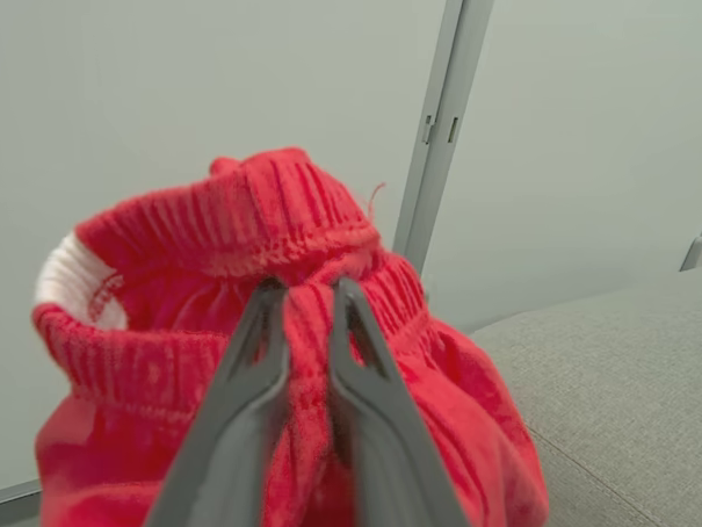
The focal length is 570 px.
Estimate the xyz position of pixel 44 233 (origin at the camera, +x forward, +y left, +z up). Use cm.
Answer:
(49.8, 28.3, 2.8)

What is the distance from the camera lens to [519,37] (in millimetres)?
779

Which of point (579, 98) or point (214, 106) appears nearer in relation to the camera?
point (214, 106)

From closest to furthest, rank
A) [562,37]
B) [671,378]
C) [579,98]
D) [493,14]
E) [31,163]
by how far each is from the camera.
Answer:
[31,163] < [671,378] < [493,14] < [562,37] < [579,98]

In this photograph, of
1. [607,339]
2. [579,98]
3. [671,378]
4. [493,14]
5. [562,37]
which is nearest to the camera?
[671,378]

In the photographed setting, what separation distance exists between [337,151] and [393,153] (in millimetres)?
94

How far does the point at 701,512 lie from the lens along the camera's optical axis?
0.402m

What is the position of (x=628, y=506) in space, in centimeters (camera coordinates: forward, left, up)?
(41.5, -19.4, -17.1)

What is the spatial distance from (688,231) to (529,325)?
3.247 feet

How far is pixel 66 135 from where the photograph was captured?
0.474m

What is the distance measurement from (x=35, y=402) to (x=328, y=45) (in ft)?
1.609

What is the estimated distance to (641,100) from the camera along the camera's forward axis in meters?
1.016

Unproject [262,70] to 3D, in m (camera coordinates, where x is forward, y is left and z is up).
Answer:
(0.568, 0.089, 0.196)

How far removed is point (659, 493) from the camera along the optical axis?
41.6 centimetres

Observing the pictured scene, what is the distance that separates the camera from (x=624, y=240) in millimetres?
1206

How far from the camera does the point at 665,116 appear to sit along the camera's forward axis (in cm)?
108.7

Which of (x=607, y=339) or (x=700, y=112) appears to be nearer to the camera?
(x=607, y=339)

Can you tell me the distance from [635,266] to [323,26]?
983mm

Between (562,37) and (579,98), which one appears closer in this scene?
(562,37)

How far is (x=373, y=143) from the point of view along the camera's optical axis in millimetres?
704

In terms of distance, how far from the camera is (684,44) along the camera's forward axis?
40.17 inches

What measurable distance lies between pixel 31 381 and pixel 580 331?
1.825ft

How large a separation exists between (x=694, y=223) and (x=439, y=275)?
2.669 ft
